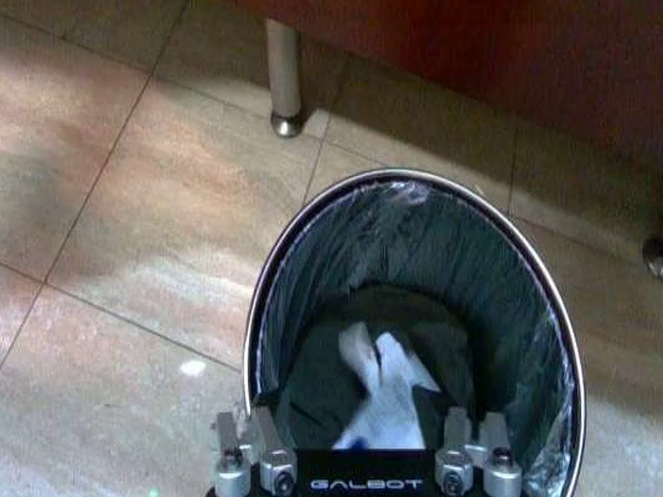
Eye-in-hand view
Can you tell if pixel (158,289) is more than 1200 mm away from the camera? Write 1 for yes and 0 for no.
0
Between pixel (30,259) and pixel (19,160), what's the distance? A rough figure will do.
~130 mm
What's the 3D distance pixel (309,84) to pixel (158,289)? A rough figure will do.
Straight line: 338 mm.
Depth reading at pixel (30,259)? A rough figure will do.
557 mm.
